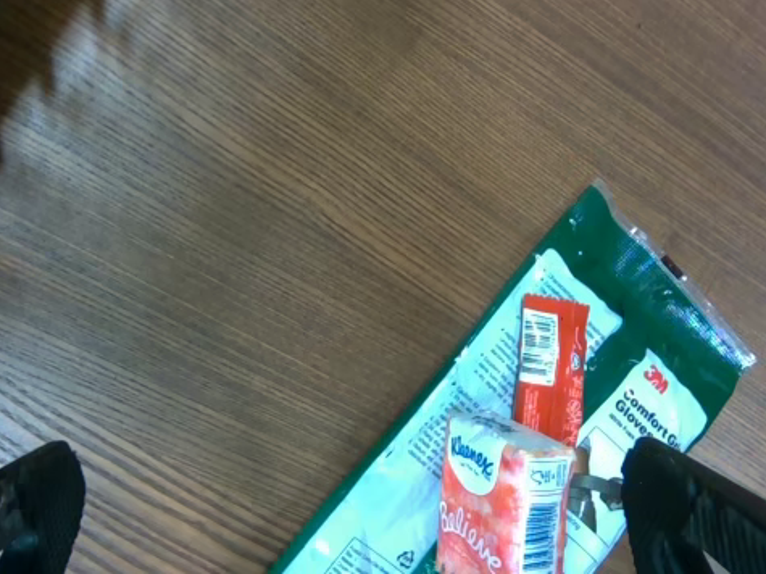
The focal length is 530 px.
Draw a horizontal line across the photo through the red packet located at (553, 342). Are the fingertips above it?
no

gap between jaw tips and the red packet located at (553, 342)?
6.5 in

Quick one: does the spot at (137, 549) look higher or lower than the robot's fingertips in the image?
lower

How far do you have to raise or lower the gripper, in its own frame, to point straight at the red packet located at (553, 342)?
down by 2.1 in

